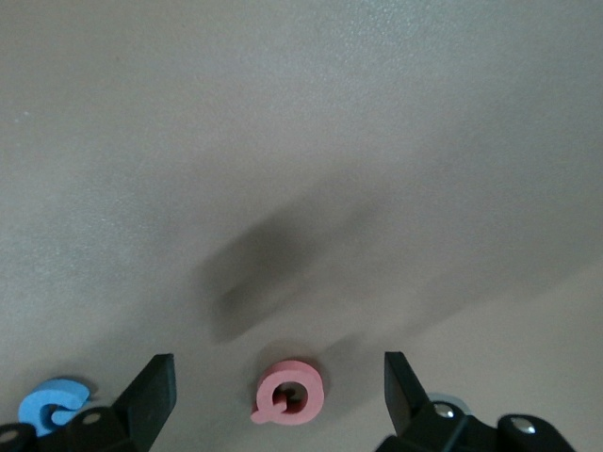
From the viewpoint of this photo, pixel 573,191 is 162mm away.
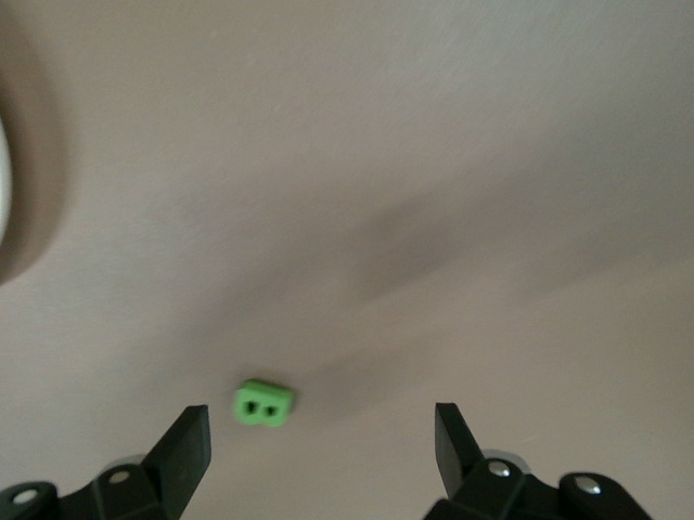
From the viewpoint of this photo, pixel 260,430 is 264mm away.
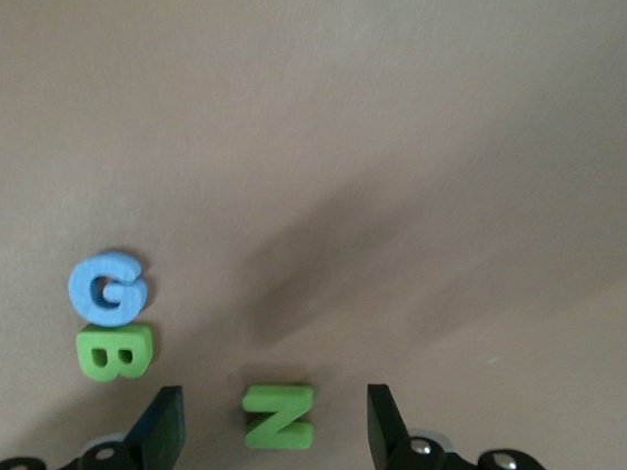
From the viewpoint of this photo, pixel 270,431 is 194mm away.
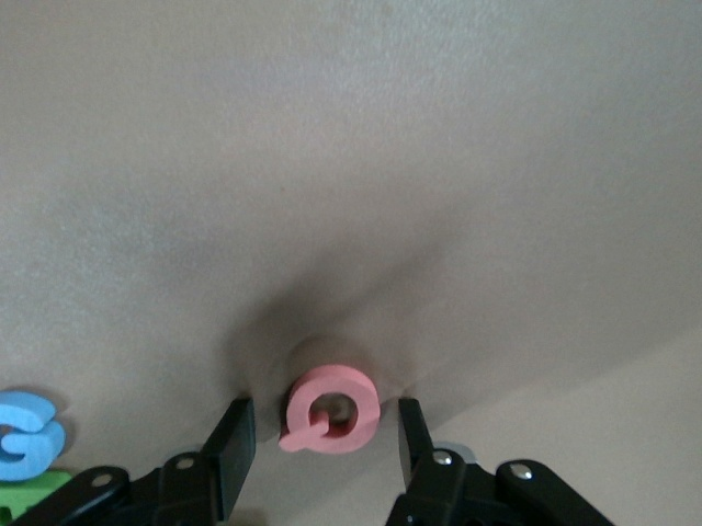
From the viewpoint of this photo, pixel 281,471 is 161mm away.
